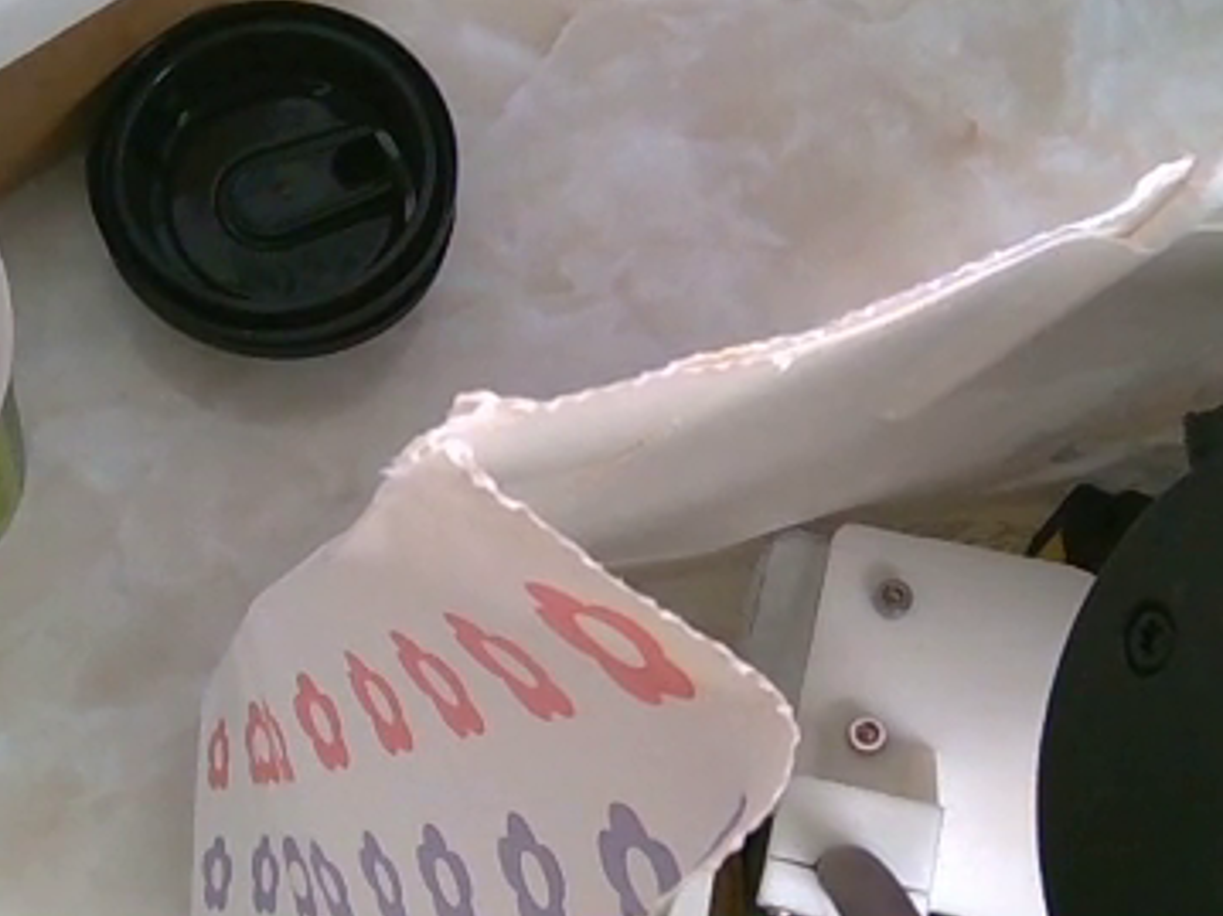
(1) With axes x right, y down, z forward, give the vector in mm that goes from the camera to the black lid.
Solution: -95, -94, 347
